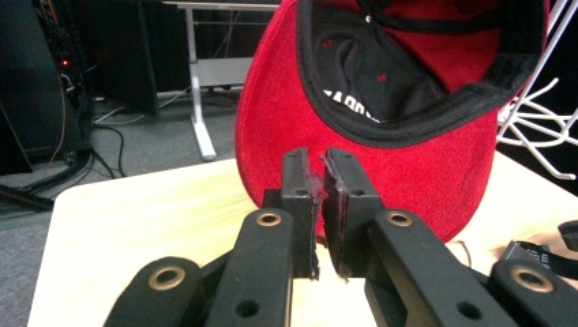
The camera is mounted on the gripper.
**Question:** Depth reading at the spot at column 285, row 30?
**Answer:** ~164 mm

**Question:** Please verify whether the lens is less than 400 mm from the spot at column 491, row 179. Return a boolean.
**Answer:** False

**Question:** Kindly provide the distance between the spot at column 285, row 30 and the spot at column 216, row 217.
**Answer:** ~298 mm

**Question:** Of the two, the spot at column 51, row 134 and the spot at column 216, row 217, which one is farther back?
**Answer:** The spot at column 51, row 134

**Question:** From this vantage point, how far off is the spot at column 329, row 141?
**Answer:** ~194 mm

